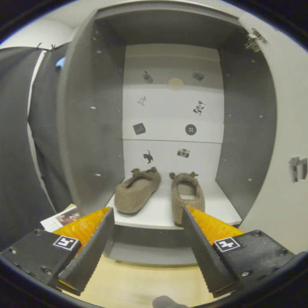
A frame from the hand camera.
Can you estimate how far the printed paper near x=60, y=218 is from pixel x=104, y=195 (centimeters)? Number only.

38.0

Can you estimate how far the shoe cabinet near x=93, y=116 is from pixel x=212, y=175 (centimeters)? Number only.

45.7

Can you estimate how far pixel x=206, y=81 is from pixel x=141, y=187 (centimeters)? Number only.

45.1

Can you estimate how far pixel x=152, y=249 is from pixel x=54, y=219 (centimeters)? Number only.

45.2

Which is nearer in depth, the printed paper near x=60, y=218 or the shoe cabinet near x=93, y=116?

shoe cabinet

